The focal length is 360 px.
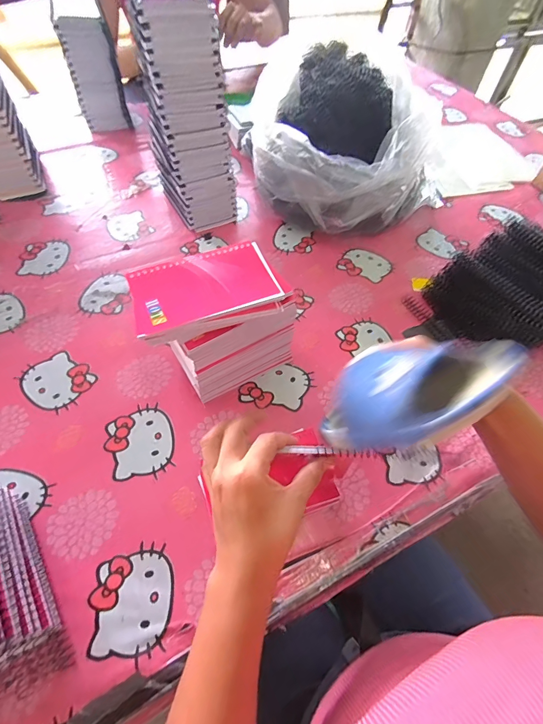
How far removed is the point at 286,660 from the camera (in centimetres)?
43.1

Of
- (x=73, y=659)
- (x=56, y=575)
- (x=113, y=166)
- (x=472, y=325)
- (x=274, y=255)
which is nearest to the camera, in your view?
(x=73, y=659)

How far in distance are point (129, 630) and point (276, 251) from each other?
20.79 inches

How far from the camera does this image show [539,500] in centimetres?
31.4

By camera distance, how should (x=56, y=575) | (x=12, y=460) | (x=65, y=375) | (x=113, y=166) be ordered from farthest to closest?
(x=113, y=166) → (x=65, y=375) → (x=12, y=460) → (x=56, y=575)

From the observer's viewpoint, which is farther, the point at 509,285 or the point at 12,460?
the point at 509,285

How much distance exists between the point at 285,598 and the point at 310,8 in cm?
232.1

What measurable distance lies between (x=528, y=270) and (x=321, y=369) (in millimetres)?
321

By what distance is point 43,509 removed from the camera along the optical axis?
1.205 feet

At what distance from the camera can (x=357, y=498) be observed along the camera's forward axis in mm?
383

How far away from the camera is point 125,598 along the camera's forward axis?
0.327 metres

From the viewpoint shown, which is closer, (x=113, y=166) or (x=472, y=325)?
(x=472, y=325)

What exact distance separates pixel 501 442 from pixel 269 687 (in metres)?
0.373

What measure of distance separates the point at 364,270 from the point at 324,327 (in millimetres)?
144

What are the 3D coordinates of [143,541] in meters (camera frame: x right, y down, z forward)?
(-0.126, 0.176, 0.354)

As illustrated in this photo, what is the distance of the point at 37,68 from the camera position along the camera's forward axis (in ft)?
4.400

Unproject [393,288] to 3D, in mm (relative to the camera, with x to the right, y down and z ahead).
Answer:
(191, -114, 562)

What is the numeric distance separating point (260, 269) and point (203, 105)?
11.80 inches

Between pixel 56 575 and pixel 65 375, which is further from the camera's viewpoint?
pixel 65 375

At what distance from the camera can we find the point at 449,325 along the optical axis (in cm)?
51.0

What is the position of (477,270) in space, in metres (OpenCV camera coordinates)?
(0.290, -0.130, 0.507)

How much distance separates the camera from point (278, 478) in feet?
1.231

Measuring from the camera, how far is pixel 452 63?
1.681m
